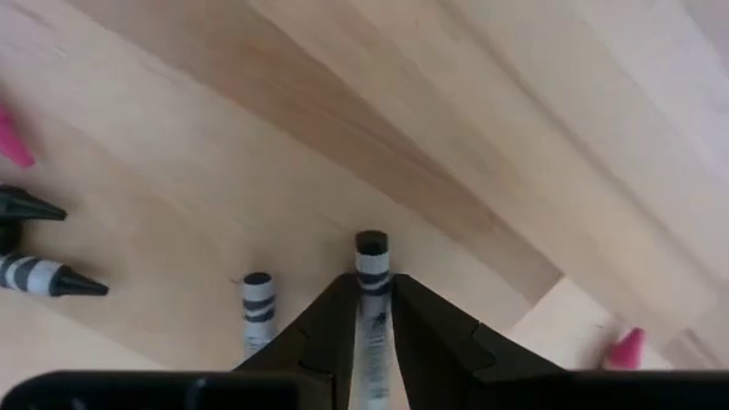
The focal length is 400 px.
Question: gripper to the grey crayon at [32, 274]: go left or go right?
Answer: Left

